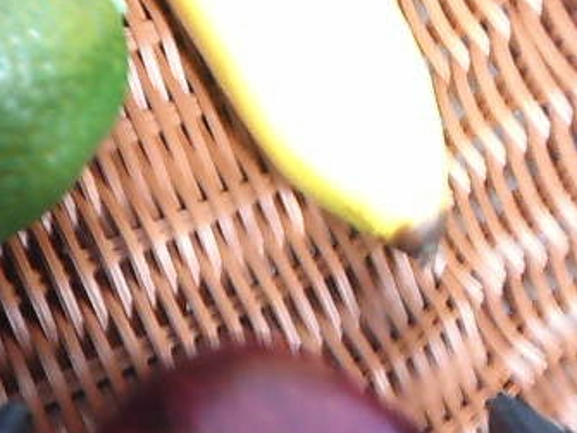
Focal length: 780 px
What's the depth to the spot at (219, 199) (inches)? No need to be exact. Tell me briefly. Along the camera's viewing axis, the spot at (219, 199) is 7 inches out.
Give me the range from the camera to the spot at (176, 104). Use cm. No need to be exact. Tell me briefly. From the viewpoint of this photo, the spot at (176, 104) is 18 centimetres away.
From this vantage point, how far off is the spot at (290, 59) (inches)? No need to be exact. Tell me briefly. Along the camera's viewing axis, the spot at (290, 59) is 6 inches out.
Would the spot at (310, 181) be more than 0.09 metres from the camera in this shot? Yes
